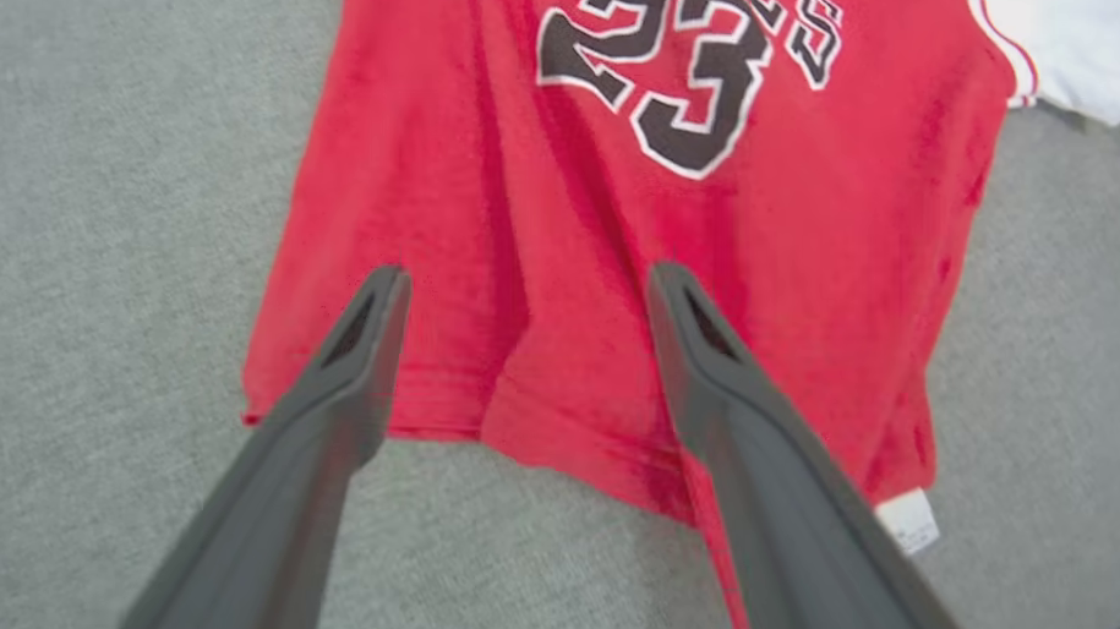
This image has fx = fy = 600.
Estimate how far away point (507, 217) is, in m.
0.193
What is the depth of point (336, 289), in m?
0.176
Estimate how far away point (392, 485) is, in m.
0.165
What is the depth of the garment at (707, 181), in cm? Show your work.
Real size ≈ 24.1 cm
Edge pixels: (343, 21), (953, 289)
Apparent size = sqrt((953 - 343)^2 + (289 - 21)^2) = 666 px
Distance from the camera = focal length * real size / apparent size = 600 * 24.1 / 666 = 21.7 cm
